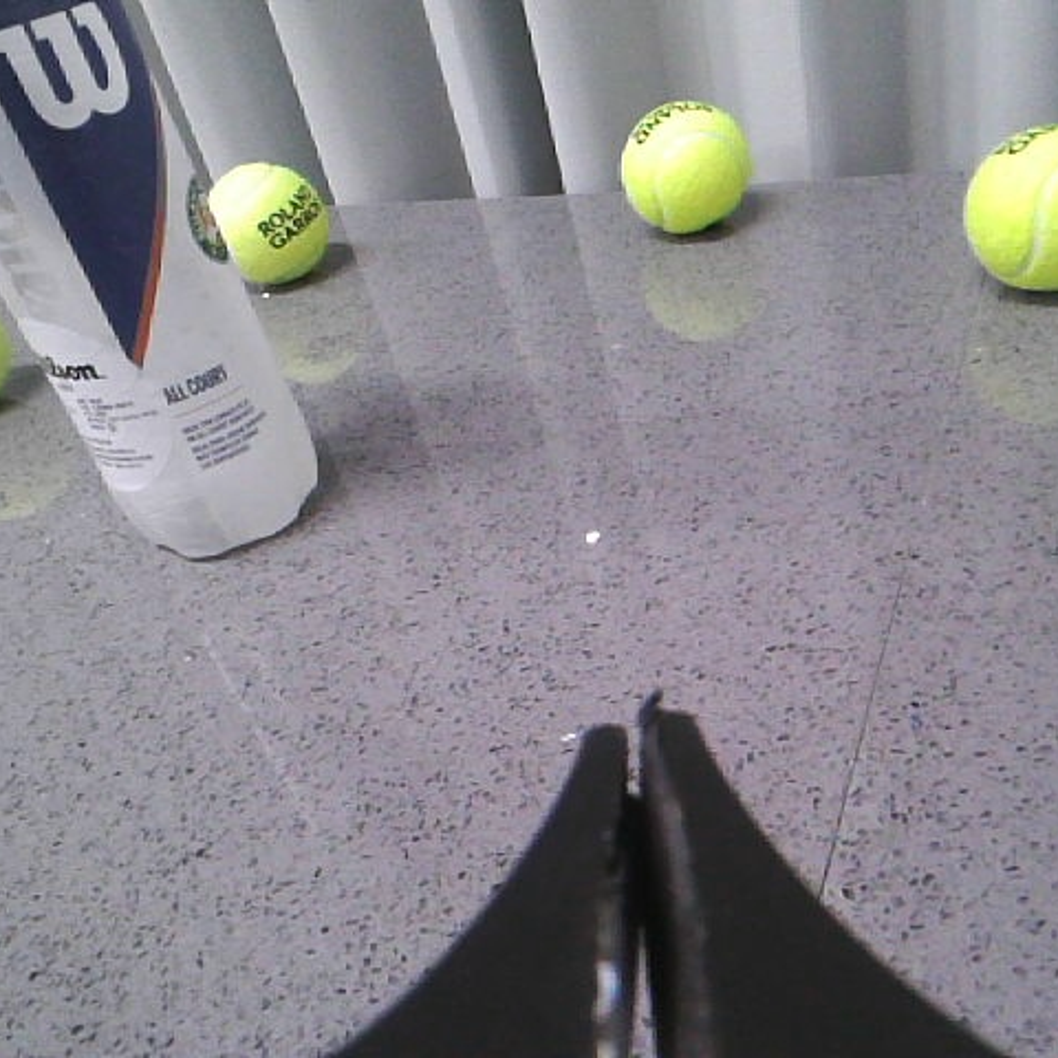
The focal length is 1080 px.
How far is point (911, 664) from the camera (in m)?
0.30
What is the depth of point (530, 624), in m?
0.35
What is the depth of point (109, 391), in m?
0.36
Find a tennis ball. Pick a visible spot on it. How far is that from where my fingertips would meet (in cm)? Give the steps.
Where the fingertips would meet: at (648, 801), depth ≈ 11.7 cm
Tennis ball: at (1056, 192), depth ≈ 42.3 cm
Ahead = object depth − fingertip depth = 42.3 − 11.7 = 30.6 cm
Right of the fingertips ≈ 16.6 cm
Down from the fingertips ≈ -15.2 cm
Straight-line distance = √(ahead² + right² + down²) = √(30.6² + 16.6² + (-15.2)²) = 38.0 cm
